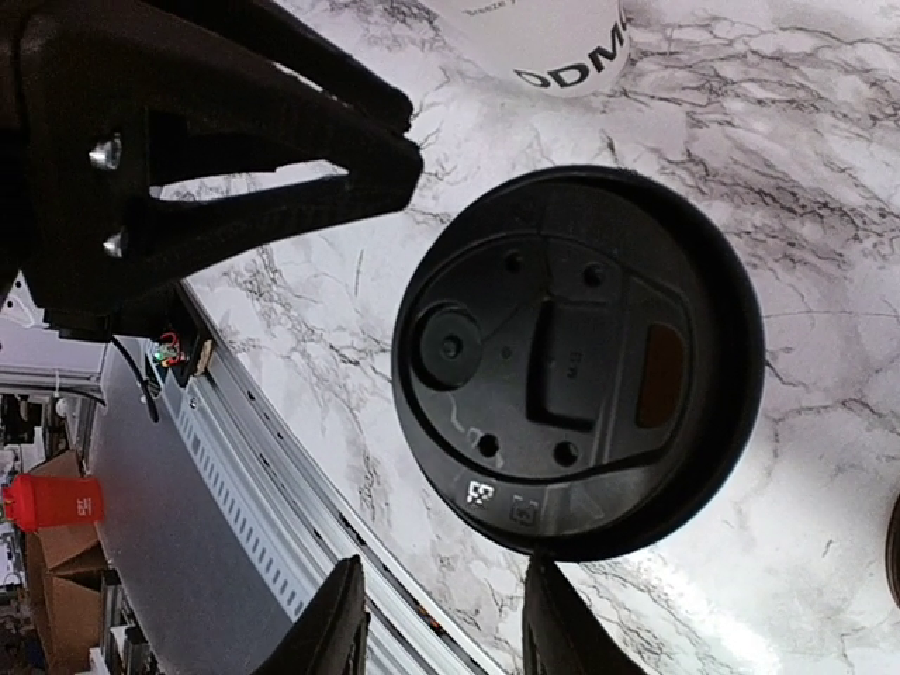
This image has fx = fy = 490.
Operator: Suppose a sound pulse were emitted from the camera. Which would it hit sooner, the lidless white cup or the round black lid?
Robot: the round black lid
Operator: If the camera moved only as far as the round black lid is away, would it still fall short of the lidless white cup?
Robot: yes
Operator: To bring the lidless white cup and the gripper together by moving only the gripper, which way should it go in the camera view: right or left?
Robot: right
